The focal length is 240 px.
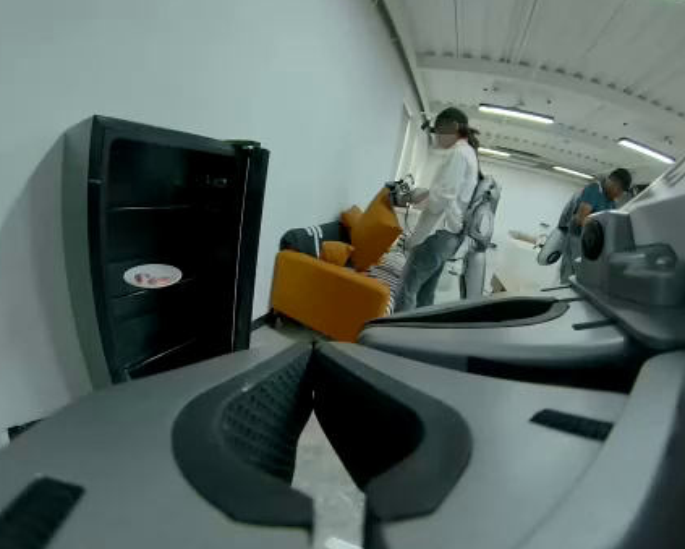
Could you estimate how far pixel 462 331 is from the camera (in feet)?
0.28

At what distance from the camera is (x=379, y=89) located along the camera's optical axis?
6.409 ft

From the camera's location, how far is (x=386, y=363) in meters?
0.09

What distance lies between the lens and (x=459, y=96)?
3.12 meters

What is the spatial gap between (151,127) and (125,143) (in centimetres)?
6.2

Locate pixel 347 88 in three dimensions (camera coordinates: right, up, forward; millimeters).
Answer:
(67, 1356, 1473)

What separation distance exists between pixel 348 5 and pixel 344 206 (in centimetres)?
162.3

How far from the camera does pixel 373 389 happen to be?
83 mm

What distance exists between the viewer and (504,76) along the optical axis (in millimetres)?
2134

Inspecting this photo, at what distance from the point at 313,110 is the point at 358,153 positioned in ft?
2.62

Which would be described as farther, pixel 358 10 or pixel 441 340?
pixel 358 10

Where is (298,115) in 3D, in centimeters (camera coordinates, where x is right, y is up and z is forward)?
(-23.2, 88.0, 115.9)

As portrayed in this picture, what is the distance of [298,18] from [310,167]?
885 mm

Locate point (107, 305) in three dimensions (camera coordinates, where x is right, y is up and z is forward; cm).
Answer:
(-46.2, -8.5, 36.9)

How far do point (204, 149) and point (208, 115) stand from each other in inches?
16.74

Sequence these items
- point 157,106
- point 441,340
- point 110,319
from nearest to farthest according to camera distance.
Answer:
point 441,340 → point 110,319 → point 157,106

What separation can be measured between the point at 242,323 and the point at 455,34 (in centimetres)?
339.4

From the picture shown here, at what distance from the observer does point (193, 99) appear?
625 mm

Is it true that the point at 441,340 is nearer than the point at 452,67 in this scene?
Yes

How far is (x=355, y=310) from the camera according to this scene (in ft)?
4.60

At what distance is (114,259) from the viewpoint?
1.924ft

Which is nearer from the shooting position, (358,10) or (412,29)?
(358,10)

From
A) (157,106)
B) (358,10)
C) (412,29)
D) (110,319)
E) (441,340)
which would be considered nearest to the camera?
(441,340)
